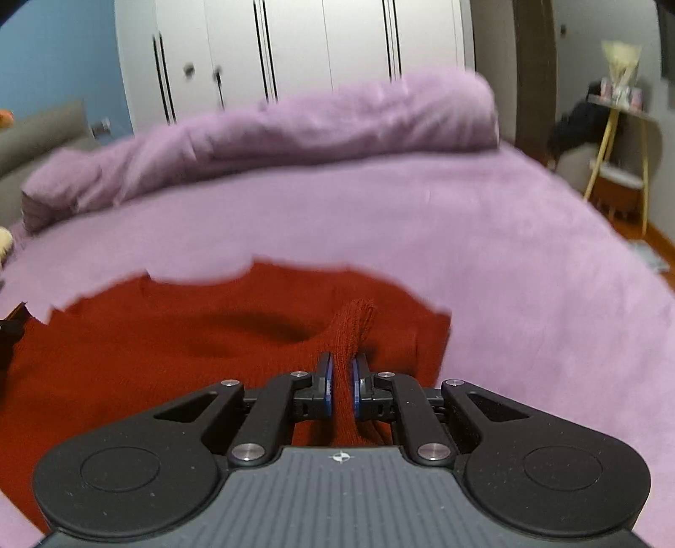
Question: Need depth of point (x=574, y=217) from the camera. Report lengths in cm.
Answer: Depth: 34.8 cm.

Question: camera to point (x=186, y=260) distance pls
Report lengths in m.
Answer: Point (x=186, y=260) sits about 0.382 m away.

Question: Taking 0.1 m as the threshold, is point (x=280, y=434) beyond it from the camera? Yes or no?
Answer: No

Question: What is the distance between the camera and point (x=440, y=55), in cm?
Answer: Estimated at 142.8 cm.

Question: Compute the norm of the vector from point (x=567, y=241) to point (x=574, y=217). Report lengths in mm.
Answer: The distance is about 89 mm.

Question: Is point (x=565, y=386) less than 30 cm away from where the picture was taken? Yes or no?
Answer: Yes

